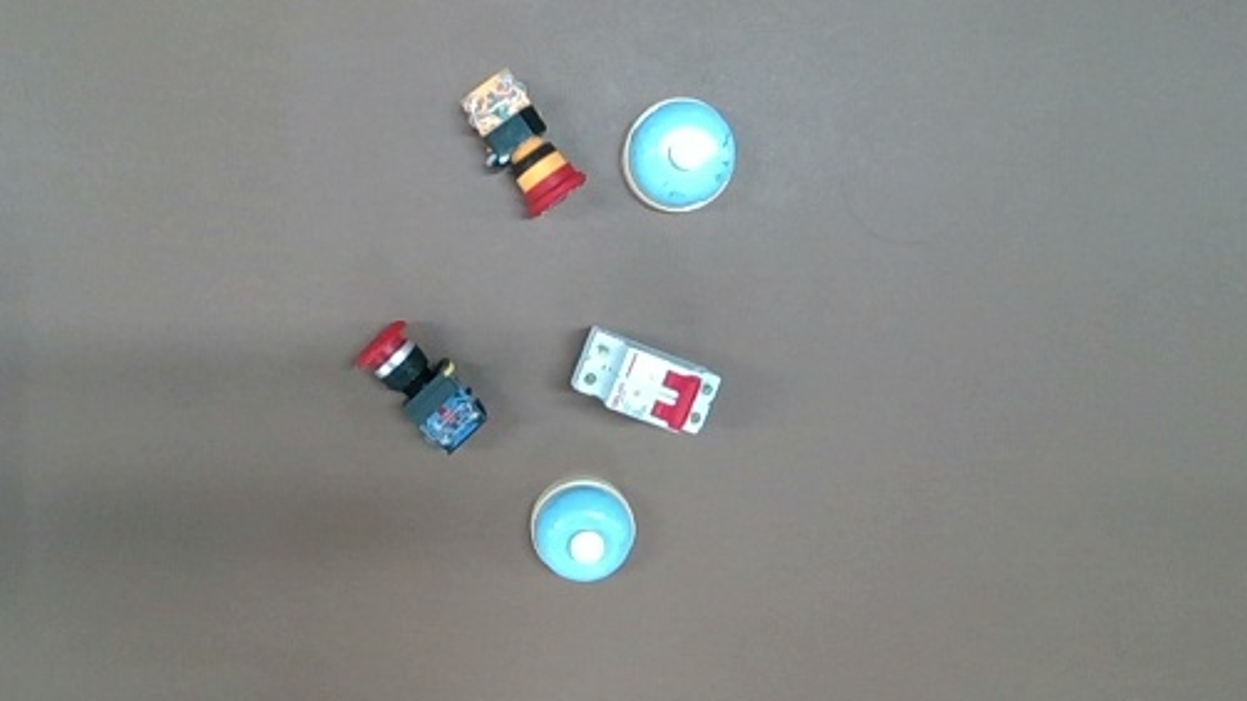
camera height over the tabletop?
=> The camera is 0.577 m above the tabletop.
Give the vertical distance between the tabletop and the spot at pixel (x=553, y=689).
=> Measured up from the tabletop, the spot at pixel (x=553, y=689) is at 0.000 m.
